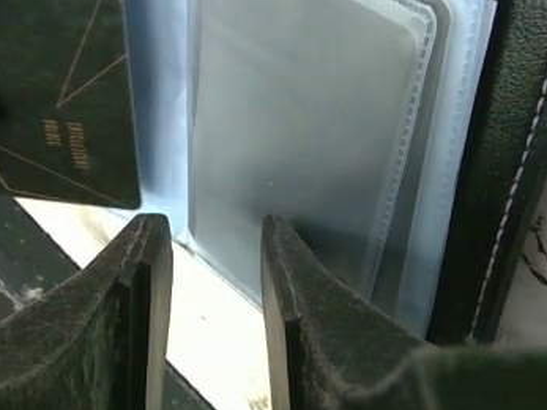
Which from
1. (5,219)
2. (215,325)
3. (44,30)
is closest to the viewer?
(44,30)

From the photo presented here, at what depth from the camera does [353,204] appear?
0.130 metres

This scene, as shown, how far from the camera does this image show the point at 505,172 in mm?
105

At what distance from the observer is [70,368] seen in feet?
0.240

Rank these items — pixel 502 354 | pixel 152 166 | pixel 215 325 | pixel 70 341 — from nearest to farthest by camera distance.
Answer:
pixel 502 354, pixel 70 341, pixel 152 166, pixel 215 325

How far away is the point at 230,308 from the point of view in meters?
0.198

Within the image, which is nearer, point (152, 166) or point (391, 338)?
point (391, 338)

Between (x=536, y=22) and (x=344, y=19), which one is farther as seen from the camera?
(x=344, y=19)

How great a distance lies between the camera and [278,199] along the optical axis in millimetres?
146

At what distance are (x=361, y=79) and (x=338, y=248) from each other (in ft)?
0.125

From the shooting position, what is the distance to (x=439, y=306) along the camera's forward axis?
127 millimetres

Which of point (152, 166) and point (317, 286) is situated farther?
point (152, 166)

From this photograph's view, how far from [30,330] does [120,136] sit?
0.085 metres

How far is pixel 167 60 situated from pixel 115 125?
0.021 meters

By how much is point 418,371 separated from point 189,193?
0.136 metres

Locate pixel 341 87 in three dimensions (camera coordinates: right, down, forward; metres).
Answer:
(0.012, -0.021, 0.119)

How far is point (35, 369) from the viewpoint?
7.0 centimetres

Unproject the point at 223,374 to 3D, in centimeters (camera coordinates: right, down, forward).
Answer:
(-1.6, 5.2, 21.7)

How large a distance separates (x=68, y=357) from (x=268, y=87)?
0.073 meters

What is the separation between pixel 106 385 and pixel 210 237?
0.082 meters

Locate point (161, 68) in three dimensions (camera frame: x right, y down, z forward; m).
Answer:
(-0.026, -0.032, 0.157)

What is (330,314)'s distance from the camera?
0.092m

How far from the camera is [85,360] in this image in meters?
0.079
